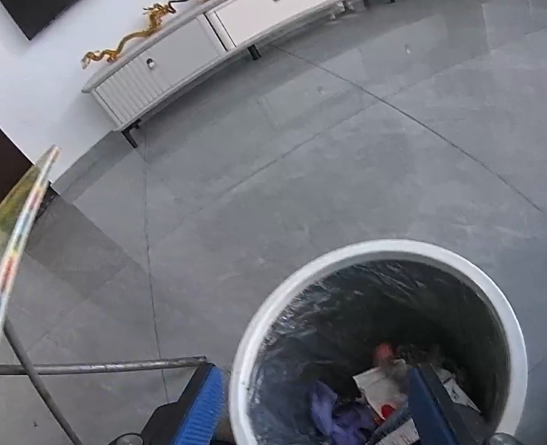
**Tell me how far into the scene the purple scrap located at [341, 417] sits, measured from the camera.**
14.3 in from the camera.

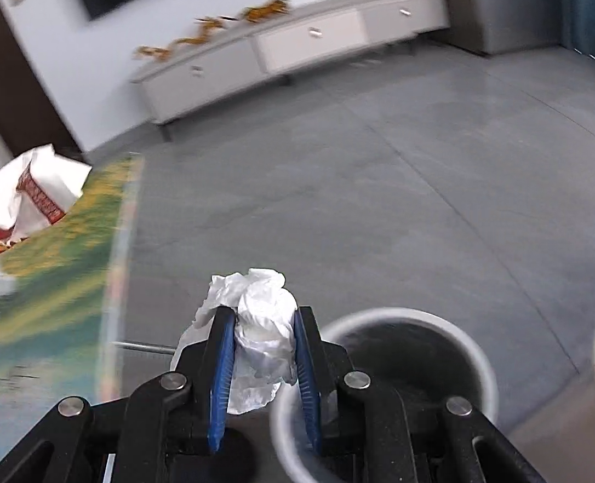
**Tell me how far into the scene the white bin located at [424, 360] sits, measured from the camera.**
16.6 in from the camera.

